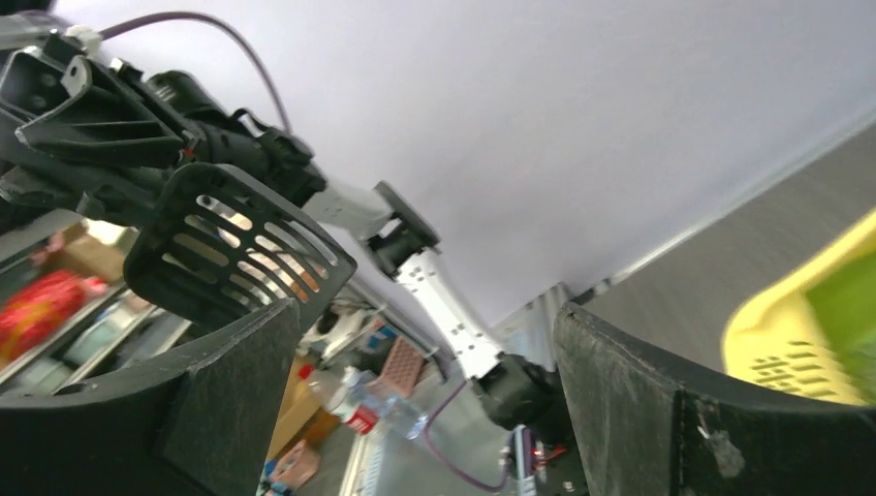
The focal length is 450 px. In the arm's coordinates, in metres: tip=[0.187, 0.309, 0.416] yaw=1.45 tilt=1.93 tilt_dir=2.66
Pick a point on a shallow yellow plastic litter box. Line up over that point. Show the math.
Shallow yellow plastic litter box: pixel (801, 330)
Going straight down, the gripper lands: below the image
Offset right in the image: about 0.146 m
Offset up in the image: about 0.189 m
Image right, in the arm's axes = (cos(yaw), sin(yaw)) = (cos(1.45), sin(1.45)) = (0.121, 0.993)
Image up, in the arm's axes = (-sin(yaw), cos(yaw)) = (-0.993, 0.121)
Move = offset right * image right + offset up * image up = 0.146 * (0.121, 0.993) + 0.189 * (-0.993, 0.121) = (-0.170, 0.168) m
Goal = tip + move = (0.187, 0.309) + (-0.170, 0.168) = (0.017, 0.477) m
Length of the move = sqrt((-0.170)^2 + 0.168^2) = 0.239 m
Lined up to begin with (within 0.02 m)? 0.239 >= 0.02, so no
